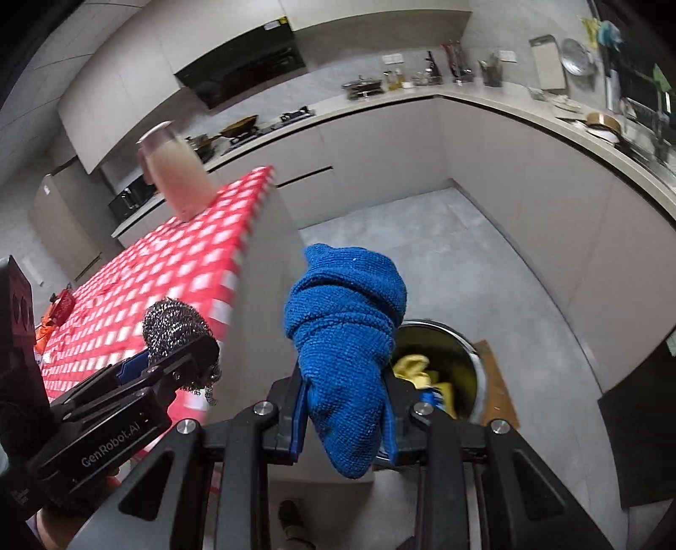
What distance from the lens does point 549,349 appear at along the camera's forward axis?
2.802 feet

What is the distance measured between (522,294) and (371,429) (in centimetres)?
134.3

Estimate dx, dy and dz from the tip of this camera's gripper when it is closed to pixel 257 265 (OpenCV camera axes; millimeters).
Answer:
(-150, -84, 320)

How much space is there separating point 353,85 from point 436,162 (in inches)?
34.10

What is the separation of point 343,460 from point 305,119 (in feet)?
6.07

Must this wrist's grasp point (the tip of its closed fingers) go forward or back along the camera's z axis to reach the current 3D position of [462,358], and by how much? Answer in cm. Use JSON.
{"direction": "forward", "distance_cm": 24.7}

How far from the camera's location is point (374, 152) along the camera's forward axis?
1.62 metres

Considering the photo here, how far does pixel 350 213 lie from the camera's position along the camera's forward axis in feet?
6.50

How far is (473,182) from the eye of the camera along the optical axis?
1435 millimetres

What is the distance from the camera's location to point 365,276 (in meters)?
0.10

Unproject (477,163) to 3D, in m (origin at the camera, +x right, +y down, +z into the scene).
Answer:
(0.825, -0.775, 1.276)

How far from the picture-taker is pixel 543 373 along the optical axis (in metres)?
0.81

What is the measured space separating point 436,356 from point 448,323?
0.77 meters

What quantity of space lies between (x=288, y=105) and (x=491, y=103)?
160.1 centimetres

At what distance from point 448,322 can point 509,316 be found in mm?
307

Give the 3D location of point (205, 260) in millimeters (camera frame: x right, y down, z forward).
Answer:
(-216, -50, 375)

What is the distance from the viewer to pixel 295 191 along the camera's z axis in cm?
179.0

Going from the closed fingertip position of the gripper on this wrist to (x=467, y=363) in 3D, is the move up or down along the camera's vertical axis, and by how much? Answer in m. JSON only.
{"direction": "down", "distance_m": 0.075}

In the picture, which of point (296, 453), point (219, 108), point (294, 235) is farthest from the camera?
point (219, 108)

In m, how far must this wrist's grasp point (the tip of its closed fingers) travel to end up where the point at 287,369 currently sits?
0.36

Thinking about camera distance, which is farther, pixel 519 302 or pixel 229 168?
pixel 229 168

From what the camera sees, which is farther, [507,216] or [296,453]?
[507,216]

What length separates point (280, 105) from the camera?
67.70 inches

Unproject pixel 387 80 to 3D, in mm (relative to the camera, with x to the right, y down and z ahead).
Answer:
(366, -1657, 1524)

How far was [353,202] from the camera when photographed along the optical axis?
75.08 inches

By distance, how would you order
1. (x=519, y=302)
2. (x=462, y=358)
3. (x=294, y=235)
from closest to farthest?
(x=462, y=358)
(x=294, y=235)
(x=519, y=302)

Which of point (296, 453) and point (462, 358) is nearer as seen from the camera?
point (296, 453)
